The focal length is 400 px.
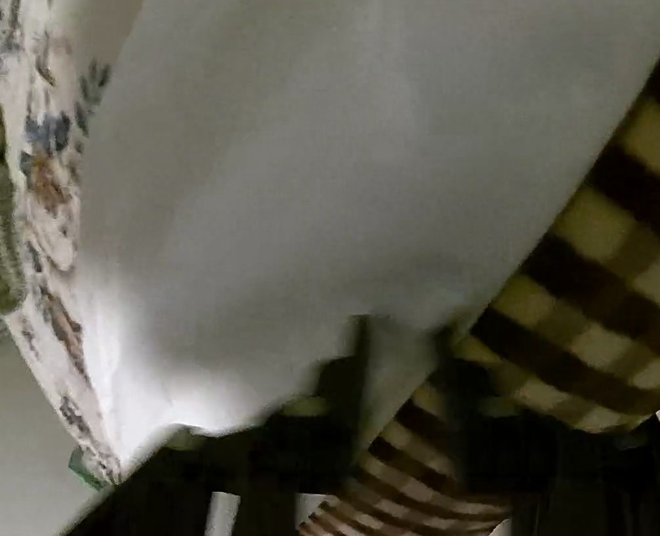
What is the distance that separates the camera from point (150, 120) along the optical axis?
14.7cm

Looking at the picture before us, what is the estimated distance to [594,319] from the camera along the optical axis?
3.44 inches

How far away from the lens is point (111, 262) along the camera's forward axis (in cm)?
20.8

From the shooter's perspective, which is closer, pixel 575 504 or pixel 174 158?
pixel 575 504

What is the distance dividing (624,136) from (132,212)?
194 mm

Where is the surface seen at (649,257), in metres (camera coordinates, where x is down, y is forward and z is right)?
(-0.001, 0.073, 0.074)

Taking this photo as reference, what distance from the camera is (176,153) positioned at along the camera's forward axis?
0.145 m

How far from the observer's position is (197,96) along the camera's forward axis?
12.9 cm

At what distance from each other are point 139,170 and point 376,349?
0.125 m

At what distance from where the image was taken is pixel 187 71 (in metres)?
0.127

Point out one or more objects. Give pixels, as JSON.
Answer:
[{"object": "pants", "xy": [372, 75]}]

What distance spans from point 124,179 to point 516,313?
6.76 inches

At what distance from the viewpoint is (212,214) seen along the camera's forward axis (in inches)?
5.77

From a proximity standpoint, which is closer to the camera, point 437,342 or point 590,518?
point 590,518

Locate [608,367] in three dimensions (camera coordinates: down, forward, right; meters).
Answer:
(0.030, 0.090, 0.075)

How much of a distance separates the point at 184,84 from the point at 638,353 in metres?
0.170

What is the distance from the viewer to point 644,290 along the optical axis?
7.7 centimetres
